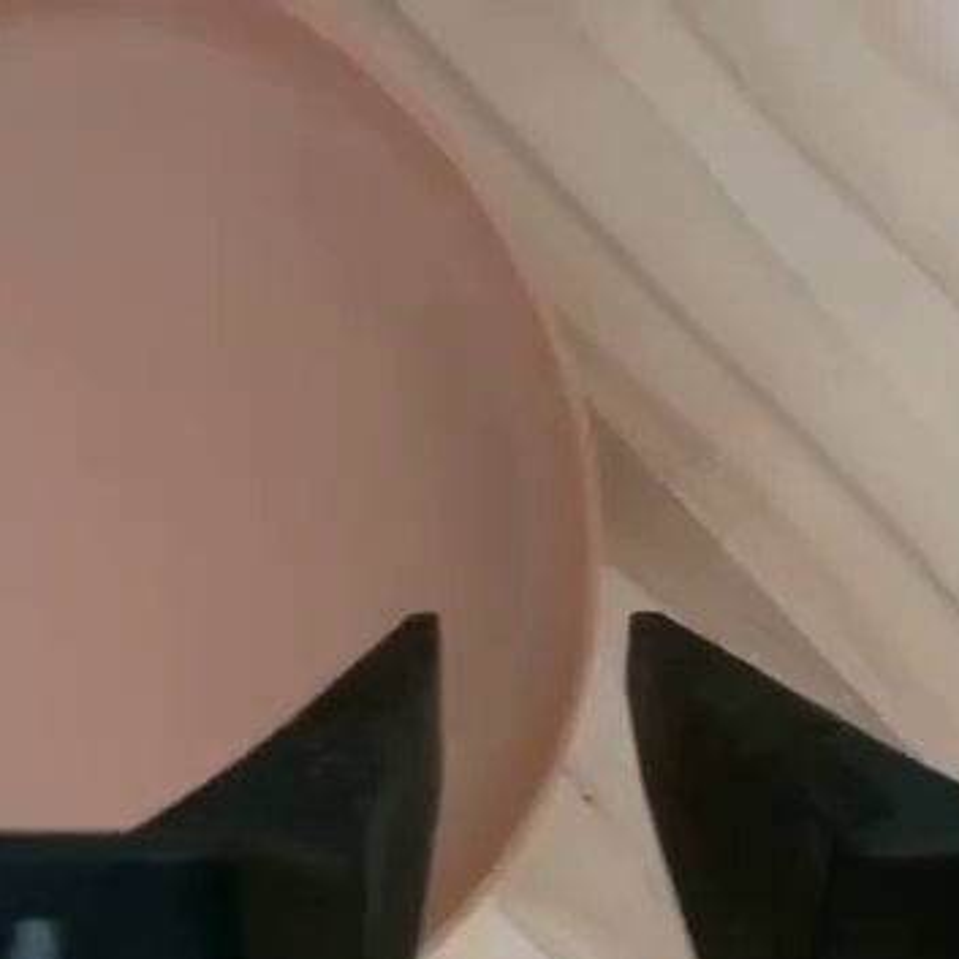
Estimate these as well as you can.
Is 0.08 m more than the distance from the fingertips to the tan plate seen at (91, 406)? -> No.
